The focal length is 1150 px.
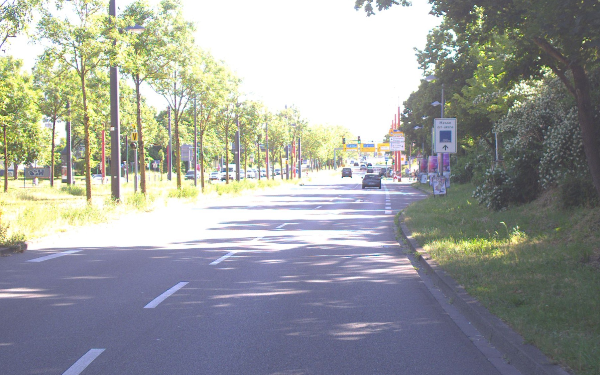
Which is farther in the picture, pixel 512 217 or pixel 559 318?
pixel 512 217

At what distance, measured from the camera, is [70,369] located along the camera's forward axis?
8.87 metres

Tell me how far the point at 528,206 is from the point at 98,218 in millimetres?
11364

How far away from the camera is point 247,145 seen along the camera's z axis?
254 ft

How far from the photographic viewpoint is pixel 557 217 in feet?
80.8

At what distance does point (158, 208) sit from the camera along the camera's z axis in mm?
38759

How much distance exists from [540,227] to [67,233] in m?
10.2

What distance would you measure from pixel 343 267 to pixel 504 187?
15414mm

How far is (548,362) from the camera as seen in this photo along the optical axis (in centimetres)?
847

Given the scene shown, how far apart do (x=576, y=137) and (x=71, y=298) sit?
739 inches

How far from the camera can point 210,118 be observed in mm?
61779

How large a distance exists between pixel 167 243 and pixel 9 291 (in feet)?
30.9

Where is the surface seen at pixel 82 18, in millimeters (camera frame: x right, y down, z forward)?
(-6482, -4980, 34010)

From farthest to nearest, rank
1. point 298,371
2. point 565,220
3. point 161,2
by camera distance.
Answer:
point 161,2
point 565,220
point 298,371

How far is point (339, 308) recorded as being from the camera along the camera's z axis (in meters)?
12.9

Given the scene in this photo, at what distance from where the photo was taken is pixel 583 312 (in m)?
10.6

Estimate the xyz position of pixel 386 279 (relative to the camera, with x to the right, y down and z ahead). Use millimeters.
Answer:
(1234, 1302, 16341)

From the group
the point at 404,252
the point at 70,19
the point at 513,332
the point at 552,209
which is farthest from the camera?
the point at 70,19

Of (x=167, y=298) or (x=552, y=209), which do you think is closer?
(x=167, y=298)

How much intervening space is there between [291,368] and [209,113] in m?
53.8

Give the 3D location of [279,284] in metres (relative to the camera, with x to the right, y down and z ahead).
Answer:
(-0.28, 1.31, 15.63)

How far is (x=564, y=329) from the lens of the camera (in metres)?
9.80

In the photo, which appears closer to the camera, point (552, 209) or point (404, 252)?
point (404, 252)
